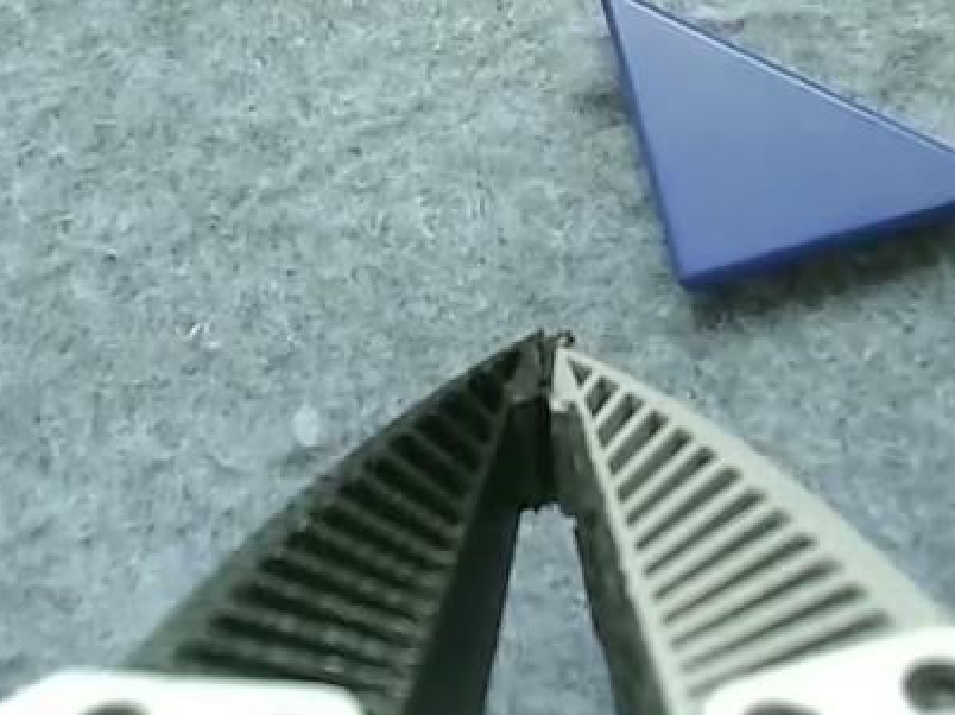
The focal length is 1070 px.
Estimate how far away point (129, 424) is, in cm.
16.8
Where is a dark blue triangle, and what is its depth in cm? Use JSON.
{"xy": [778, 172], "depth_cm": 14.6}
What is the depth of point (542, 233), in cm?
16.1
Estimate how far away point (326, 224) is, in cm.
16.9
